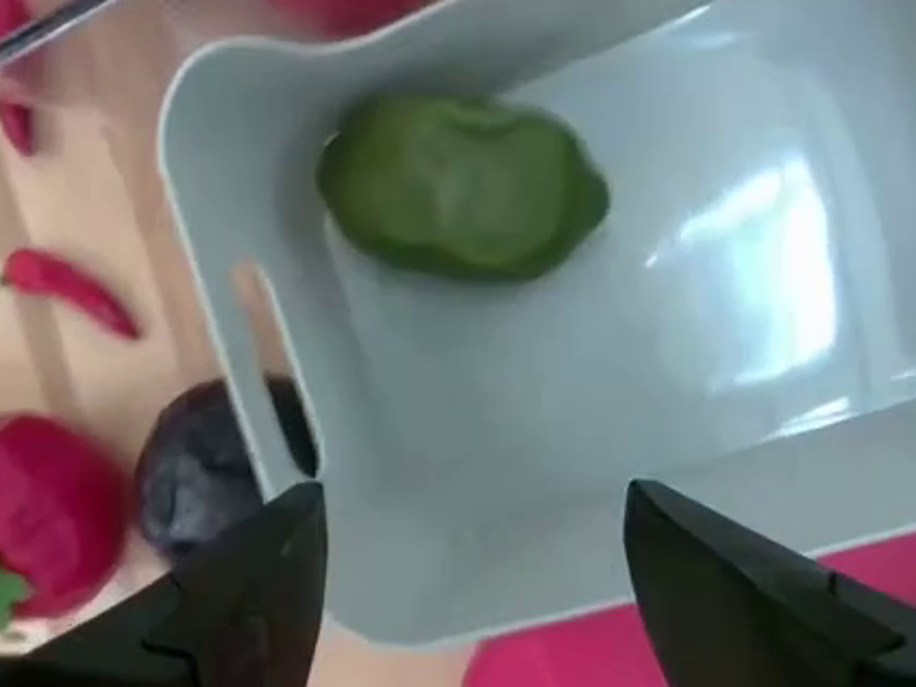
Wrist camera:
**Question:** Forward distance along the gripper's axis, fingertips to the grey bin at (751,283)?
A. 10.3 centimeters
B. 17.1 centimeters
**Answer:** A

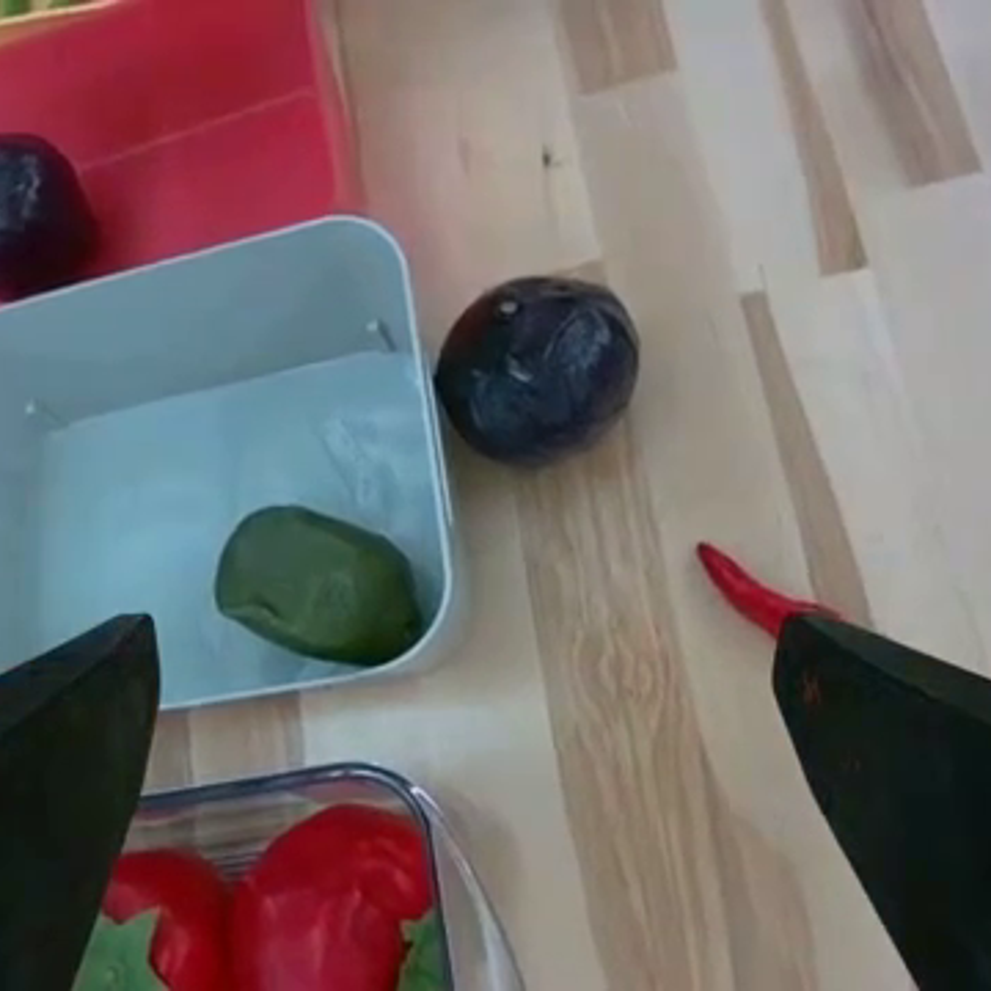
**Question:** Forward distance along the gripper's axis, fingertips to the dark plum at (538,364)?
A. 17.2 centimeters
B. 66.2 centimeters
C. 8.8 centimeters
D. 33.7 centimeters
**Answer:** A

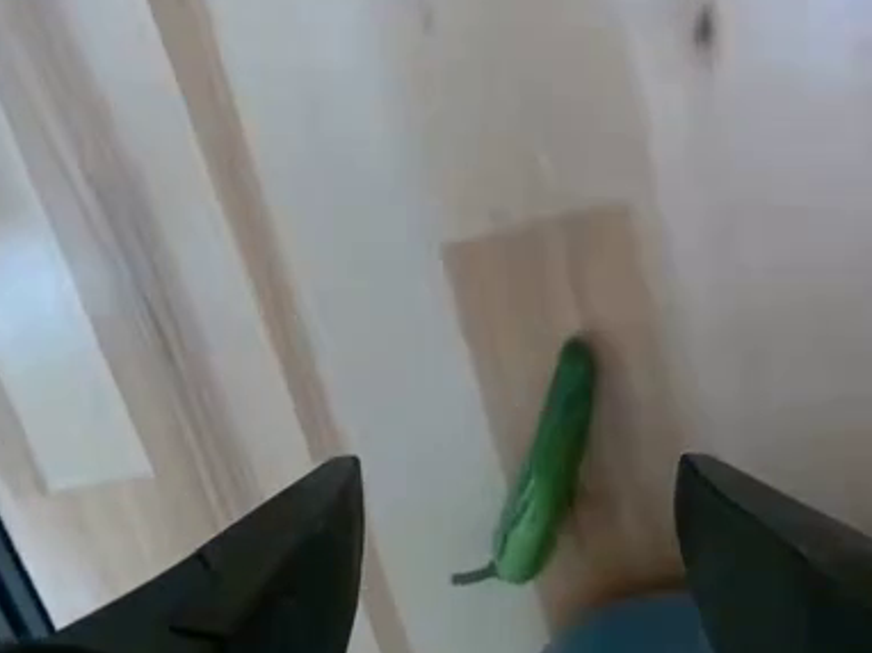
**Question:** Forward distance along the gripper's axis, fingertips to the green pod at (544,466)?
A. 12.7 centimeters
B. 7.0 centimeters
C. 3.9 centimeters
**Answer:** C

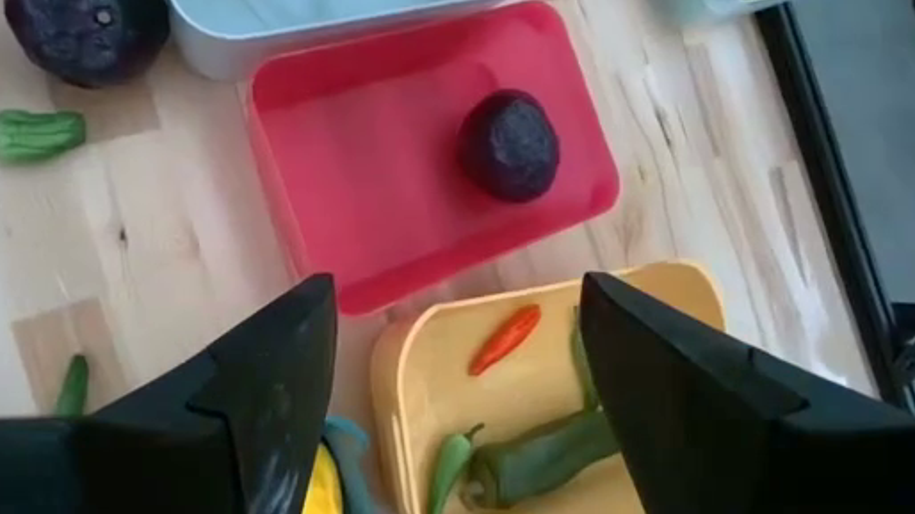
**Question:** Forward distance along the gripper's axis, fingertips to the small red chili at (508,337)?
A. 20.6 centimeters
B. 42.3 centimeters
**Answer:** A

